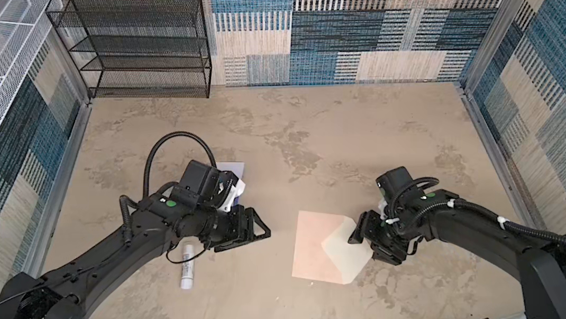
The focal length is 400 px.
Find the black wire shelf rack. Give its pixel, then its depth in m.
(128, 36), 1.117 m
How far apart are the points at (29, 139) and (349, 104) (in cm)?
86.0
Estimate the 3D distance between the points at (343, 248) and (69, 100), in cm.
87.6
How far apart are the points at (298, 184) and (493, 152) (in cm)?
57.2
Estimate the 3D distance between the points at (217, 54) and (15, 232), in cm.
67.2
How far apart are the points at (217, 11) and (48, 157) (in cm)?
59.1
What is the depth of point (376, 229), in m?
0.809
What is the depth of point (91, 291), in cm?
46.2
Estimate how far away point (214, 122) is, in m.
1.160
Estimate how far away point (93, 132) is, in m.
1.137
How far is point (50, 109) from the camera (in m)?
1.078
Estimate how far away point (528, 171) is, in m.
1.007
